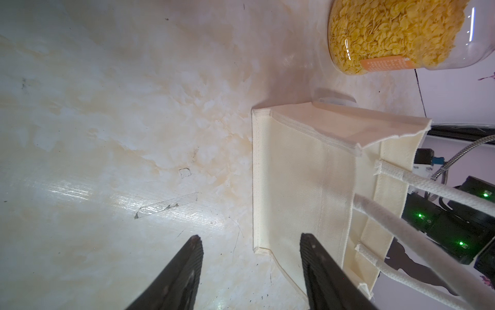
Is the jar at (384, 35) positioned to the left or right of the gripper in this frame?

I'm going with right.

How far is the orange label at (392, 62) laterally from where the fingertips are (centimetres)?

Around 20.3 cm right.

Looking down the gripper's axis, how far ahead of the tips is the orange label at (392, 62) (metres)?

About 0.206 m.

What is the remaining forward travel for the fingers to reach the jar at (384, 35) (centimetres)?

About 19.8 cm along the axis.

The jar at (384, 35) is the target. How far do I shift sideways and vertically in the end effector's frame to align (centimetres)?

You'd move 17.4 cm right and 11.0 cm up.

